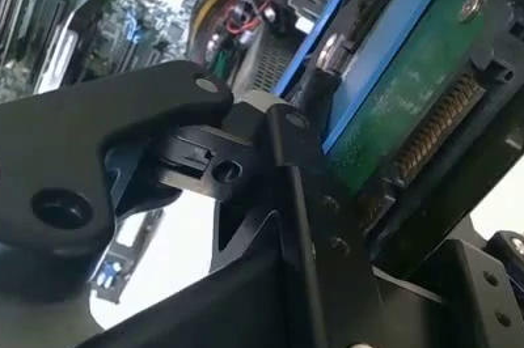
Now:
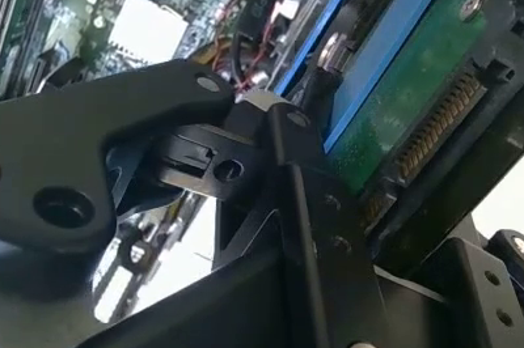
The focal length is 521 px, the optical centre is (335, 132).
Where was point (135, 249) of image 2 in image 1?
hidden
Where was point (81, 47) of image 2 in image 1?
out of view
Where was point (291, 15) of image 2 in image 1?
out of view
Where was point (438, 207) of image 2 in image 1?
on the gripper
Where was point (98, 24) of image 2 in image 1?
out of view
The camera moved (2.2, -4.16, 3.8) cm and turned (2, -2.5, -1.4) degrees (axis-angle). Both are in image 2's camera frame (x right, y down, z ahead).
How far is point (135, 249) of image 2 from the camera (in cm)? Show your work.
Same point in image 1: hidden, so can't triangulate
Depth ≈ 43.6 cm
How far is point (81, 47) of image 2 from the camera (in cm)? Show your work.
Same point in image 1: out of view, so can't triangulate
Depth ≈ 38.6 cm
